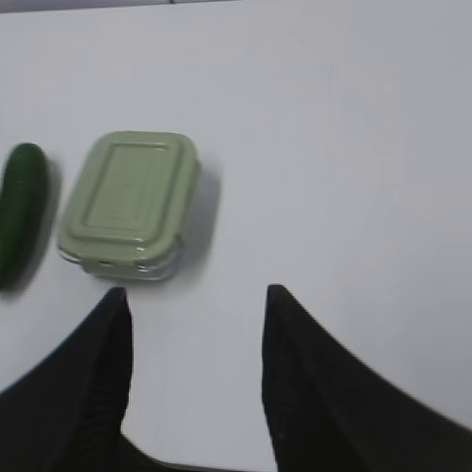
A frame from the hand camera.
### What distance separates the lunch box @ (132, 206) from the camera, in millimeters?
386mm, roughly.

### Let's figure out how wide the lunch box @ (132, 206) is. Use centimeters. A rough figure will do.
It measures about 10cm.

